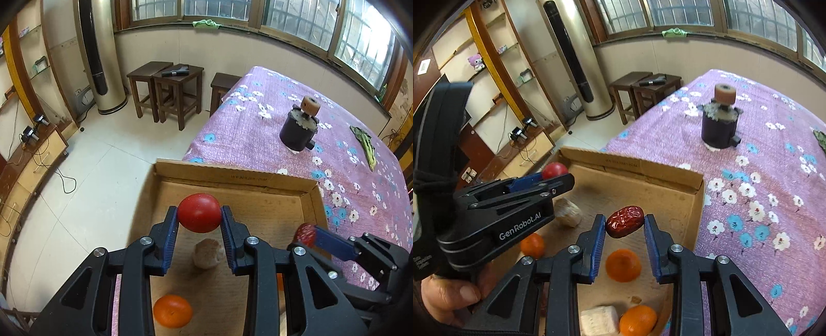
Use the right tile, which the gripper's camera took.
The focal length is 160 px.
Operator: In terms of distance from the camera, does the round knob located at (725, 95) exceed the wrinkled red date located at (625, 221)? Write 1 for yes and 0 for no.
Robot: 1
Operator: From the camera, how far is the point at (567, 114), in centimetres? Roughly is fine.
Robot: 190 centimetres
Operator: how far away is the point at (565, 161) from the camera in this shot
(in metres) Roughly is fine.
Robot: 0.24 metres
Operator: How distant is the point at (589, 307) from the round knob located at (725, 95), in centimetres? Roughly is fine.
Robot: 31 centimetres
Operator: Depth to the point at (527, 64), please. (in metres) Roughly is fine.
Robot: 1.13 metres
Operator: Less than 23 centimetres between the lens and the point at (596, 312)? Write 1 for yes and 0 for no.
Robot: 1
